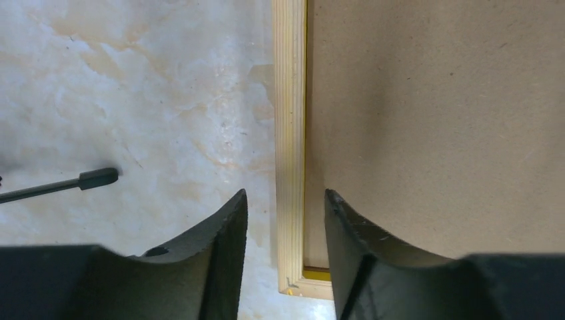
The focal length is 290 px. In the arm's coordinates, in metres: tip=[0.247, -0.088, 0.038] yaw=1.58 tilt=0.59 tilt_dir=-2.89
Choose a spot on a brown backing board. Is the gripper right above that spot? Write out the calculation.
Brown backing board: pixel (436, 73)
Where the gripper would land: (292, 183)
Gap right in the picture ≈ 0.071 m
Gap up in the picture ≈ 0.062 m
Picture right, in the arm's axes = (cos(yaw), sin(yaw)) = (cos(1.58), sin(1.58)) = (-0.009, 1.000)
Picture up, in the arm's axes = (-sin(yaw), cos(yaw)) = (-1.000, -0.009)
Move = gap right · picture right + gap up · picture up = 0.071 · (-0.009, 1.000) + 0.062 · (-1.000, -0.009) = (-0.063, 0.070) m
New position = tip + move = (0.247, -0.088) + (-0.063, 0.070) = (0.184, -0.018) m
Distance to move = √((-0.063)² + 0.070²) = 0.094 m
Lined up (within 0.02 m)? 0.094 ≥ 0.02, so no
